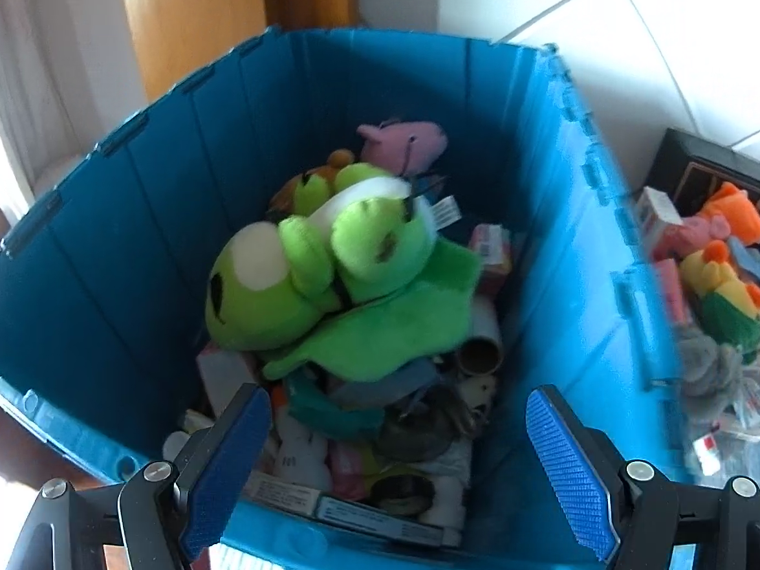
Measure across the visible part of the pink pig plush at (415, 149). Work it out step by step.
True size ≈ 11.9 cm
Edge pixels: (362, 149), (444, 149)
Size in pixels = 444 − 362 = 82 px
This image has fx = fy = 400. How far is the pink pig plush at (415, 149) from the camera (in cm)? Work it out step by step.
Distance from the camera = focal length × true size / size in pixels = 400 × 11.9 / 82 = 58.0 cm
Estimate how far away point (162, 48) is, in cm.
54.2
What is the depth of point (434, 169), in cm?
61.4
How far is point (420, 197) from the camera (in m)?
0.307
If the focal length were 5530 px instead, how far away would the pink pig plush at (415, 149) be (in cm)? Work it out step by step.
Distance from the camera = focal length × true size / size in pixels = 5530 × 11.9 / 82 = 802.5 cm
